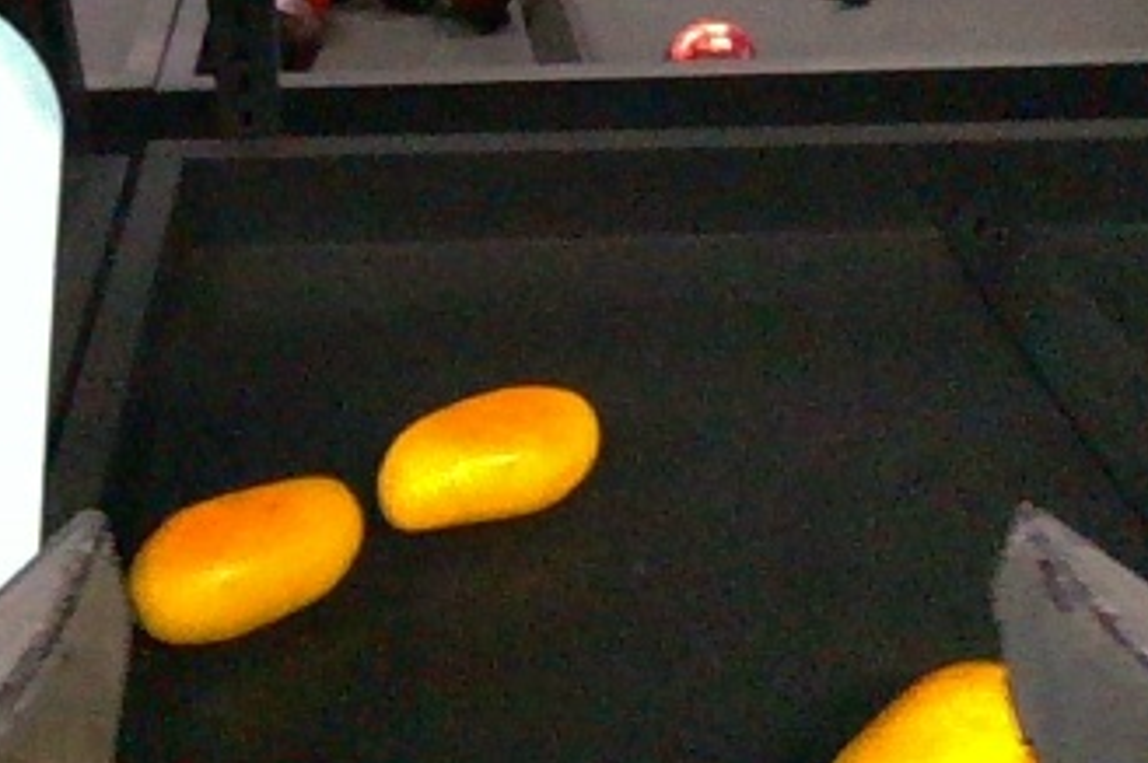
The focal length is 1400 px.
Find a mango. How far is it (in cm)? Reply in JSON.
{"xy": [498, 456], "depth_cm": 68.1}
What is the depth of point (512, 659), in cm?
63.3
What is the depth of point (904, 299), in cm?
85.7
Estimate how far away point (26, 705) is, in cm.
7.7
